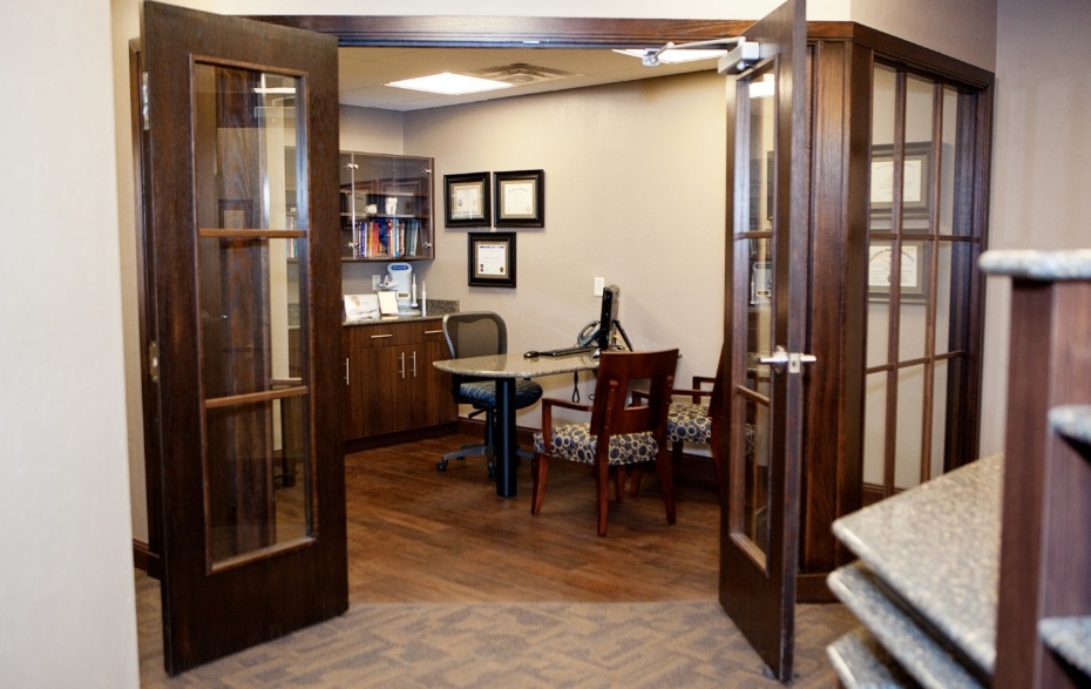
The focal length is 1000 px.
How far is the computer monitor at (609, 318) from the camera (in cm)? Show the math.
Opposite edges: (612, 285), (604, 351)
True span ≈ 36.9 cm
Span in the image = √((612 − 604)² + (351 − 285)²) = 66 px
Depth = focal length × true span / span in the image = 1000 × 36.9 / 66 = 559.1 cm
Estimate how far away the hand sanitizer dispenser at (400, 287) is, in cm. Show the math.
Opposite edges: (399, 262), (402, 309)
True span ≈ 34.8 cm
Span in the image = √((402 − 399)² + (309 − 262)²) = 47 px
Depth = focal length × true span / span in the image = 1000 × 34.8 / 47 = 740.4 cm
